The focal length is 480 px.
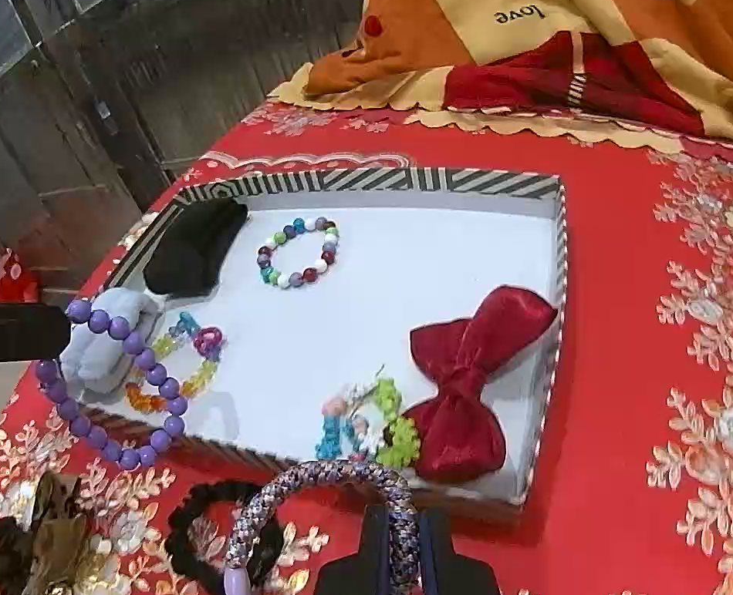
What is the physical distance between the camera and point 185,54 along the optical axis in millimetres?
906

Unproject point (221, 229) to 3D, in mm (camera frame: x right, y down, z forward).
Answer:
(-119, -60, 382)

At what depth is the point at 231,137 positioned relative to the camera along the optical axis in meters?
0.549

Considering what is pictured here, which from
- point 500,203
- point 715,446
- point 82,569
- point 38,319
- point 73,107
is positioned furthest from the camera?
point 73,107

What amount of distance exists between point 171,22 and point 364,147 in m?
0.726

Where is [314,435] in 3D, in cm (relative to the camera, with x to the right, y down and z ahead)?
(-2.8, 7.3, 24.3)

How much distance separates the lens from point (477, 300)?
0.929 ft

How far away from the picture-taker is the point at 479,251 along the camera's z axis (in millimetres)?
314

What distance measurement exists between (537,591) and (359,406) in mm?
131

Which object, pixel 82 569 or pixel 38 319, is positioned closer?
pixel 38 319

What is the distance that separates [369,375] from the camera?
26.2 centimetres

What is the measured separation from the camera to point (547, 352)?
224 mm

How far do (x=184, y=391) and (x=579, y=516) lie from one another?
237 mm

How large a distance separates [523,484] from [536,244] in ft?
0.601

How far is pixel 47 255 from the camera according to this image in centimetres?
186.8

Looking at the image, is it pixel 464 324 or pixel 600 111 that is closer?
pixel 464 324

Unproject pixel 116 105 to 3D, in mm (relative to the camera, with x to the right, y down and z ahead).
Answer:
(-657, -547, 1079)

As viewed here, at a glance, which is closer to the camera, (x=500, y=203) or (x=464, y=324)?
(x=464, y=324)

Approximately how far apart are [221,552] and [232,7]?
3.058 ft

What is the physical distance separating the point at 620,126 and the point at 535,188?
19.5 cm

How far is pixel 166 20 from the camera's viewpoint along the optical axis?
841mm

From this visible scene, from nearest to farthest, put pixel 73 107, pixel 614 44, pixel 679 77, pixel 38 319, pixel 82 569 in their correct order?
pixel 38 319 → pixel 82 569 → pixel 679 77 → pixel 614 44 → pixel 73 107

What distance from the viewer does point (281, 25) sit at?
2.609ft
